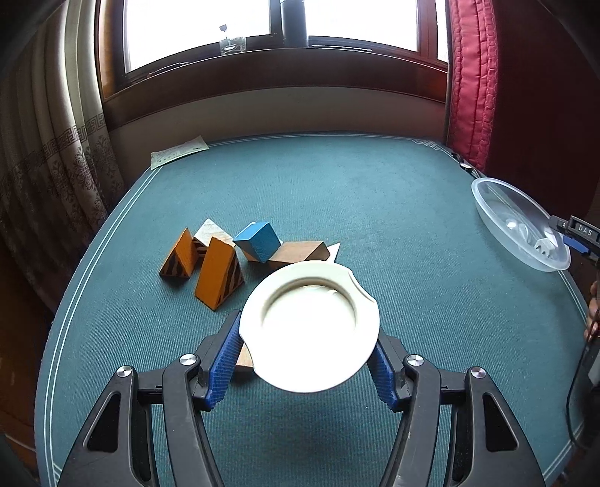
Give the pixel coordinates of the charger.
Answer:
(546, 245)

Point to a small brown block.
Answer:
(244, 360)

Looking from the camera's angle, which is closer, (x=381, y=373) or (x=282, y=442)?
(x=381, y=373)

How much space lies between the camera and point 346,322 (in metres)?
0.103

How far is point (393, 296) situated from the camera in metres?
0.194

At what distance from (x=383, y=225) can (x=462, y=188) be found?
23.3cm

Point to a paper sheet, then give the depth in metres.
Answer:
[179, 152], 0.464 metres

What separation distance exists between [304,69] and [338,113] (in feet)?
0.506

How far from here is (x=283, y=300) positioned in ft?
0.374

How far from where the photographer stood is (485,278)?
0.200 metres

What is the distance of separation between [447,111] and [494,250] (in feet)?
1.560

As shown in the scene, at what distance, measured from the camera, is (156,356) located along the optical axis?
0.153 meters

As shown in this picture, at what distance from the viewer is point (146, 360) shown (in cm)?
14.9

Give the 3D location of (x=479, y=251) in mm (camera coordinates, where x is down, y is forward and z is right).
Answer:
(-3, 230, 229)

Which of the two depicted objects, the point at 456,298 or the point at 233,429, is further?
the point at 456,298

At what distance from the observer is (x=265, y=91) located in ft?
1.584

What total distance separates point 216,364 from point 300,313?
4.7 cm

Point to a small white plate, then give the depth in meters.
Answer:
[309, 326], 0.104 meters

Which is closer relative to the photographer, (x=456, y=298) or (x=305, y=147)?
(x=456, y=298)

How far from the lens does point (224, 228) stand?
26.7 centimetres

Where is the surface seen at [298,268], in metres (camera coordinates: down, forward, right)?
(0.007, 0.120, -0.001)
